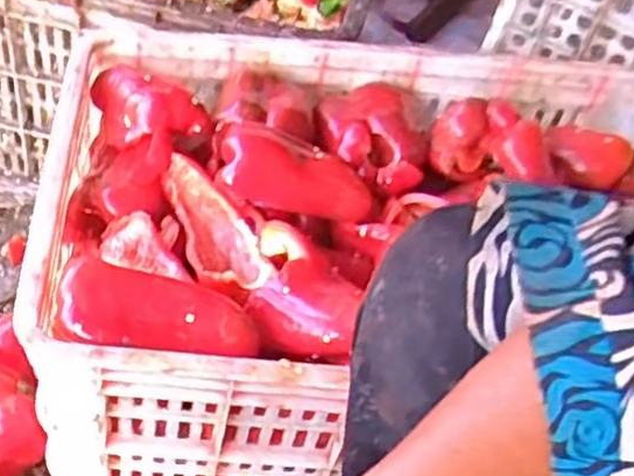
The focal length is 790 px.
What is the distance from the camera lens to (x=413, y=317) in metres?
0.35

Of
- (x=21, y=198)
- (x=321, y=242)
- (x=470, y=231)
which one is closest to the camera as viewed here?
(x=470, y=231)

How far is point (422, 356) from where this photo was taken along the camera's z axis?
13.63 inches

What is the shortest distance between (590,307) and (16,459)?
1.635ft

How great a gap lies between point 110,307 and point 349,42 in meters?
0.37

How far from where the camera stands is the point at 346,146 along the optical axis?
65.9 cm

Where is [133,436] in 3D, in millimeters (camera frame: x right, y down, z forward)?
(-128, 139, 529)

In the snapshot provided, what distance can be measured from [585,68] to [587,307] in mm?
519

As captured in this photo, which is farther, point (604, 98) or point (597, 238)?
point (604, 98)

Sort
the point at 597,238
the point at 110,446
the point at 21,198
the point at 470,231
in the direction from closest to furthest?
the point at 597,238 < the point at 470,231 < the point at 110,446 < the point at 21,198

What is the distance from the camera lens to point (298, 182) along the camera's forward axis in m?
0.60

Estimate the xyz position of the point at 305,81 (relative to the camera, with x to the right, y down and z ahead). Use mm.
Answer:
(-15, -138, 742)

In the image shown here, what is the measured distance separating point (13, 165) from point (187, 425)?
539 millimetres

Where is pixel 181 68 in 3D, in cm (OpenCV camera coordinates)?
(-12.3, -14.9, 71.6)

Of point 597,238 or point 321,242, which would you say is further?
point 321,242

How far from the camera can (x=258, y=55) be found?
2.361 feet

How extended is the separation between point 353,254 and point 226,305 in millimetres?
154

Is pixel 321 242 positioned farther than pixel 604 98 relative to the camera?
No

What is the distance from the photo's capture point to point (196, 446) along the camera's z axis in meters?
0.54

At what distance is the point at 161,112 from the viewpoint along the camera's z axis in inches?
24.45

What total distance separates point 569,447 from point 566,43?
1.983ft

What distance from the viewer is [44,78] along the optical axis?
0.85m

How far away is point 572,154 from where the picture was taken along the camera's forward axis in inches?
28.97
